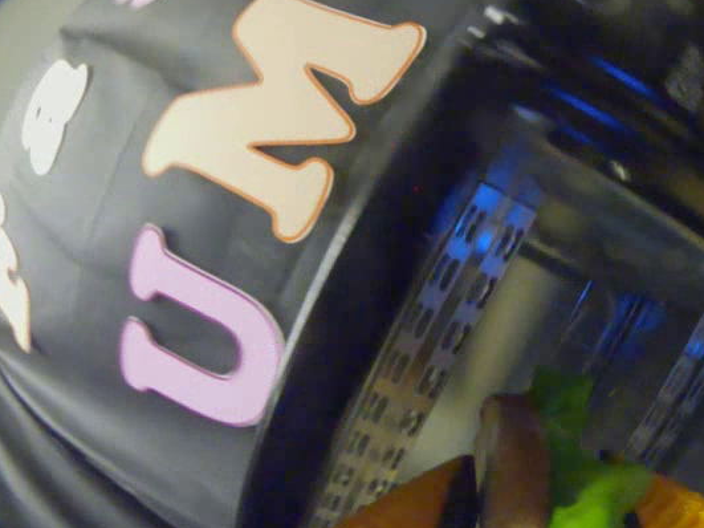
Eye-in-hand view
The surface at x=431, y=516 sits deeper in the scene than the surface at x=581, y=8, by 3.8cm.
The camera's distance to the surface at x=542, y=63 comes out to 6.1cm.
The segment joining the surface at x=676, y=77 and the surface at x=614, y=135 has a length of 1.8cm.
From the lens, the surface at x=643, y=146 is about 6.1cm away.
